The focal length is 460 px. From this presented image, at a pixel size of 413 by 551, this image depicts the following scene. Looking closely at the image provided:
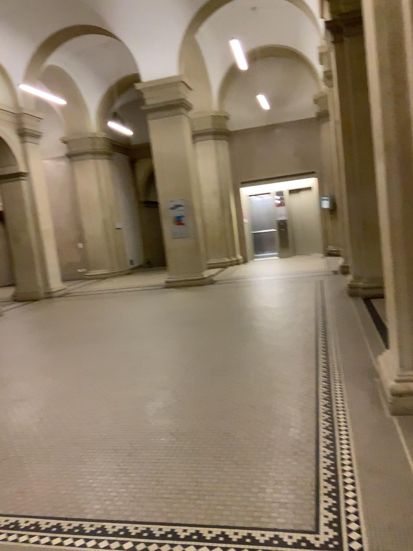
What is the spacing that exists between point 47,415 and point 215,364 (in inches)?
66.0

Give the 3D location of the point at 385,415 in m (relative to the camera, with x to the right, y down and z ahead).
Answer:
(1.23, 1.00, 3.12)

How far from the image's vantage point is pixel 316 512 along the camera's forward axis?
86.7 inches

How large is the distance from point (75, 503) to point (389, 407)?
7.10 feet

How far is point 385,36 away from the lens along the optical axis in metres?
3.00

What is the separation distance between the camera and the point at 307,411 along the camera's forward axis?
3.30m

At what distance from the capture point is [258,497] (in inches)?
93.3

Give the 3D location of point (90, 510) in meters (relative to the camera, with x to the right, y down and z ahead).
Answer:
(-0.61, 1.27, 2.41)

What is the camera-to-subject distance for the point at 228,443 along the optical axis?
297cm

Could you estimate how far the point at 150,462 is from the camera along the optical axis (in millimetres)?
2832

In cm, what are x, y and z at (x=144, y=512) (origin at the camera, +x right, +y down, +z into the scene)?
(-31, 124, 234)

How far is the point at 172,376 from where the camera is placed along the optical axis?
14.4 ft

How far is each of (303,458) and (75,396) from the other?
2.26 metres

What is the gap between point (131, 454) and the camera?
297 centimetres

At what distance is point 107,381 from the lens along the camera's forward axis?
444cm
